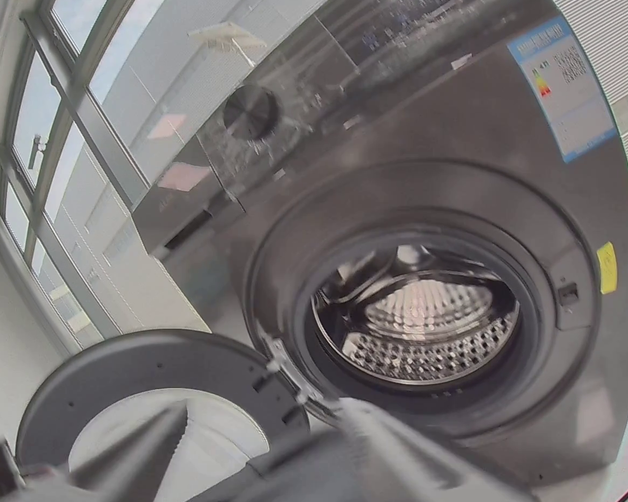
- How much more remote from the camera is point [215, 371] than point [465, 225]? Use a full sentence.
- How much farther point [215, 371] is than point [465, 225] from the camera: 0.081 m.
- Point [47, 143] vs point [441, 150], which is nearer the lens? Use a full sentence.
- Of point [47, 143] and point [441, 150], the one in front from the camera's view is point [441, 150].
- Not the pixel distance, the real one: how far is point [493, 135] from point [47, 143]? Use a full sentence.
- The segment joining point [493, 135] and point [47, 143] has a length of 2.501 m.
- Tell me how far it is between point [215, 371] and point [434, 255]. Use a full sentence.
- Measured point to point, point [215, 371] and point [434, 255] are 0.464 m apart.
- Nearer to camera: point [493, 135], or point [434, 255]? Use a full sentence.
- From the camera's viewpoint, the closer of point [493, 135] and point [434, 255] is point [493, 135].
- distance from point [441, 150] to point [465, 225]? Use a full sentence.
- From point [441, 150] to point [465, 225] it is 0.077 m.
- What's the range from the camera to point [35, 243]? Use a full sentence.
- In camera coordinates, point [35, 243] has a depth of 2.082 m.
